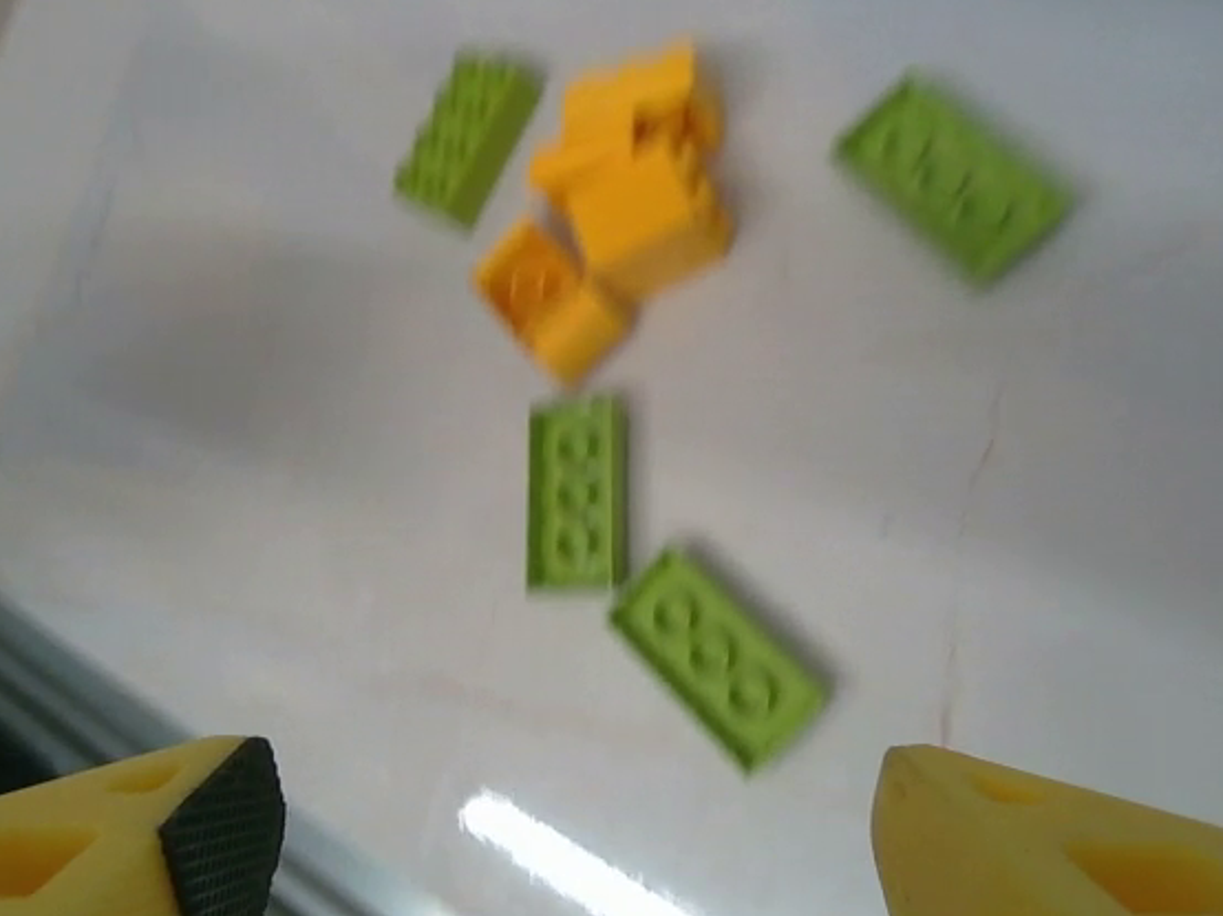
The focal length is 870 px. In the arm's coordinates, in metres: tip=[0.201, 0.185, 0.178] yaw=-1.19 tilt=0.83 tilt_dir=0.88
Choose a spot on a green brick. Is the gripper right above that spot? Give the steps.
Green brick: at (734, 674)
Where the gripper would land: (856, 723)
Offset right in the image ≈ -0.032 m
Offset up in the image ≈ 0.013 m
Image right, in the arm's axes = (cos(yaw), sin(yaw)) = (cos(-1.19), sin(-1.19)) = (0.372, -0.928)
Image up, in the arm's axes = (-sin(yaw), cos(yaw)) = (0.928, 0.372)
Move = offset right × image right + offset up × image up = -0.032 × (0.372, -0.928) + 0.013 × (0.928, 0.372) = (0.000, 0.035) m
New position = tip + move = (0.201, 0.185) + (0.000, 0.035) = (0.201, 0.220) m
Distance to move = √(0.000² + 0.035²) = 0.035 m
Lined up (within 0.02 m)? 0.035 ≥ 0.02, so no
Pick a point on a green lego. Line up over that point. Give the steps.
Green lego: at (484, 107)
Where the gripper would land: (856, 723)
Offset right in the image ≈ -0.115 m
Offset up in the image ≈ 0.222 m
Image right, in the arm's axes = (cos(yaw), sin(yaw)) = (cos(-1.19), sin(-1.19)) = (0.372, -0.928)
Image up, in the arm's axes = (-sin(yaw), cos(yaw)) = (0.928, 0.372)
Move = offset right × image right + offset up × image up = -0.115 × (0.372, -0.928) + 0.222 × (0.928, 0.372) = (0.163, 0.189) m
New position = tip + move = (0.201, 0.185) + (0.163, 0.189) = (0.364, 0.374) m
Distance to move = √(0.163² + 0.189²) = 0.250 m
Lined up before the move (within 0.02 m)? 0.250 ≥ 0.02, so no
